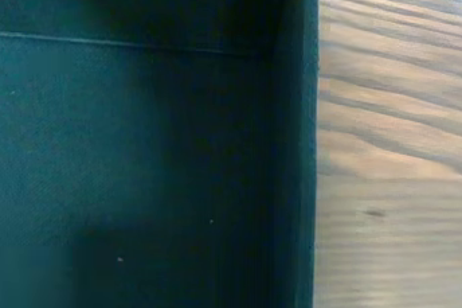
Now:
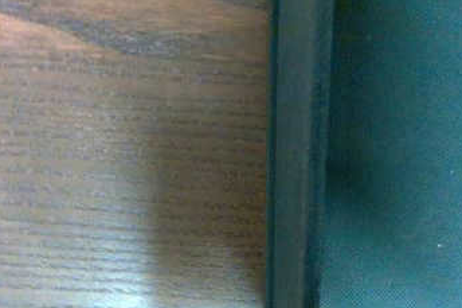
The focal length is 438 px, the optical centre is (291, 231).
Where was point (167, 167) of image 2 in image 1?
out of view
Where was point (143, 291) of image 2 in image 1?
out of view
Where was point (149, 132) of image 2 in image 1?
out of view
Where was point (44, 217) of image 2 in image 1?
out of view
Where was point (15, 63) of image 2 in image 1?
out of view
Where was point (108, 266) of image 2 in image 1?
out of view
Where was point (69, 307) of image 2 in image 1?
out of view
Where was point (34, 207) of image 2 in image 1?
out of view
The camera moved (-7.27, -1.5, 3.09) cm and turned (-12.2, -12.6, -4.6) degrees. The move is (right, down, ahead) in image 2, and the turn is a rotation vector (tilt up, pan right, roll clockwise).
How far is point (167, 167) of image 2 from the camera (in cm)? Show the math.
Same point in image 1: out of view, so can't triangulate
Depth ~ 13.2 cm
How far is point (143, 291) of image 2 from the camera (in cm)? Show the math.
Same point in image 1: out of view, so can't triangulate
Depth ~ 13.4 cm
